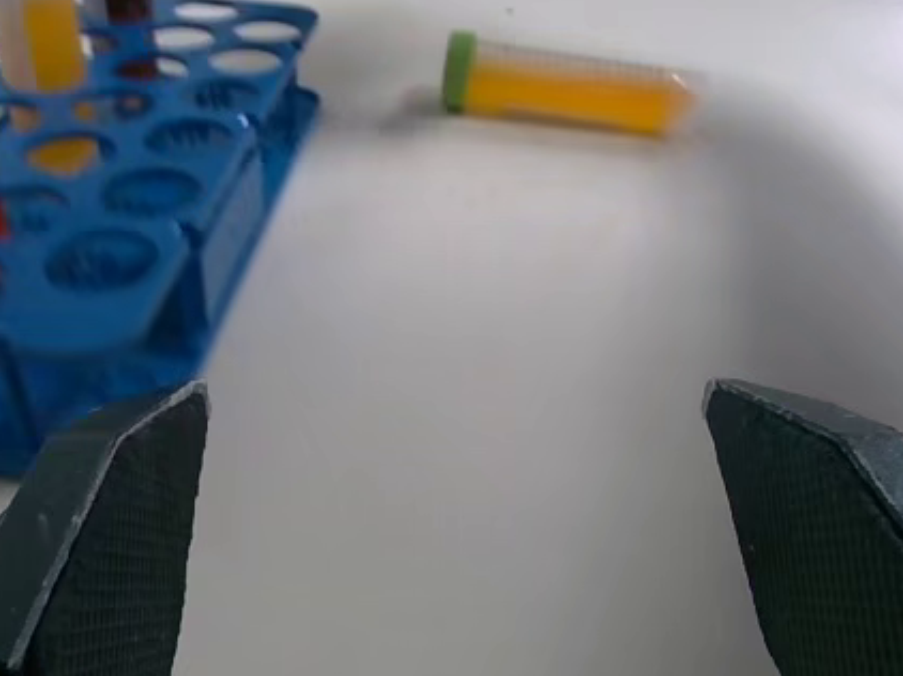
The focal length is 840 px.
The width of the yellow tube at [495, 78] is 2.9 cm.
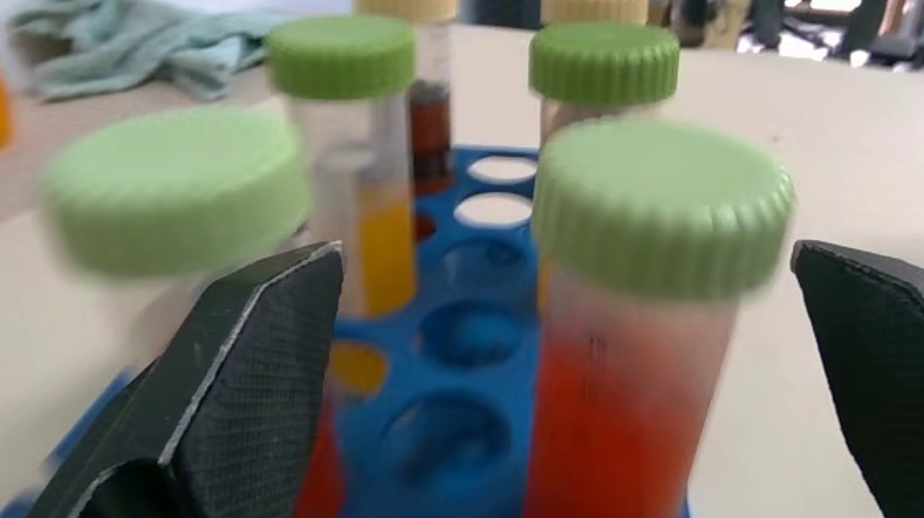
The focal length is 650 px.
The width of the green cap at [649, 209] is 3.4 cm.
